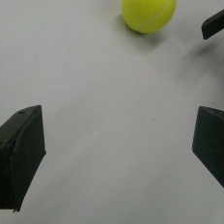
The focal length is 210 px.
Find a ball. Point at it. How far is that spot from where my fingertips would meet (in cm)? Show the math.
Where the fingertips would meet: pixel (116, 119), depth ~ 11.2 cm
Ball: pixel (149, 15), depth ~ 24.0 cm
Forward = object depth - fingertip depth = 24.0 - 11.2 = 12.8 cm
Right of the fingertips ~ 4.9 cm
Down from the fingertips ~ -11.8 cm
Distance = sqrt(forward**2 + right**2 + down**2) = sqrt(12.8**2 + 4.9**2 + (-11.8)**2) = 18.1 cm
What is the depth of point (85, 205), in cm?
16.7
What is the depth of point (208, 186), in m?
0.209
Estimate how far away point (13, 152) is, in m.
0.070
